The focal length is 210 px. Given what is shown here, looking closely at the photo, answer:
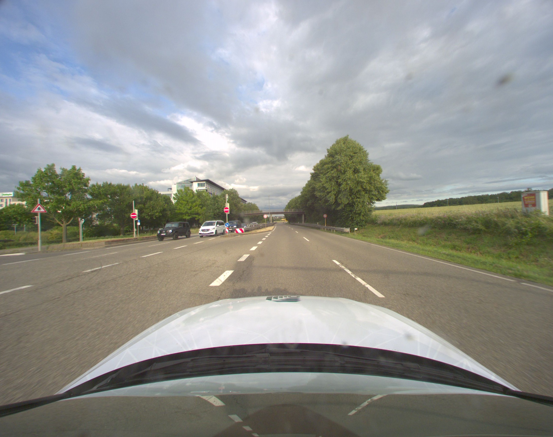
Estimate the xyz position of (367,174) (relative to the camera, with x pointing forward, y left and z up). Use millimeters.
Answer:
(23875, -10101, 4868)

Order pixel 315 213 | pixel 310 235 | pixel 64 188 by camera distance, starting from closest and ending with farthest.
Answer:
pixel 310 235
pixel 64 188
pixel 315 213

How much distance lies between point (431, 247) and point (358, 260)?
276 inches

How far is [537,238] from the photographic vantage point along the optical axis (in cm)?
863

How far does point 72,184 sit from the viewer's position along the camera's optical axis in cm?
2741

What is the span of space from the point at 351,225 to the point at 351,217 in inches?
39.6

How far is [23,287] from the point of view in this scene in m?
5.38

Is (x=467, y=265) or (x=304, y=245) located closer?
(x=467, y=265)

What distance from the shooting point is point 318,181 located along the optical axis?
3184 centimetres

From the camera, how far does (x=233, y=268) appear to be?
6.80 metres

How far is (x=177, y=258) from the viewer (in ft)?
29.1

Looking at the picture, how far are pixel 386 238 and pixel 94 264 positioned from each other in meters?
18.7

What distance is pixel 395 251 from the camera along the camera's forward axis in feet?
32.6

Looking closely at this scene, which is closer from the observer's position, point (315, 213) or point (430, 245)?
point (430, 245)

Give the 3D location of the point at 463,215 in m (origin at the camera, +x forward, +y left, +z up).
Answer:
(12.96, -11.50, 0.10)

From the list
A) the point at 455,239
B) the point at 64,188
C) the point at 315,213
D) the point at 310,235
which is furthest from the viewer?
the point at 315,213

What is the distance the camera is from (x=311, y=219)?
72687 mm

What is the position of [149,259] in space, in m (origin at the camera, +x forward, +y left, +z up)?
(9.16, 5.80, -1.83)

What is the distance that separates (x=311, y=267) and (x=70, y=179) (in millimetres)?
36747

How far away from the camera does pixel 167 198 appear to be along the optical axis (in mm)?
77563

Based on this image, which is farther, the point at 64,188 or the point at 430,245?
the point at 64,188

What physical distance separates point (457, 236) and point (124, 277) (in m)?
16.2

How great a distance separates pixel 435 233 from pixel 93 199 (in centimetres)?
4249
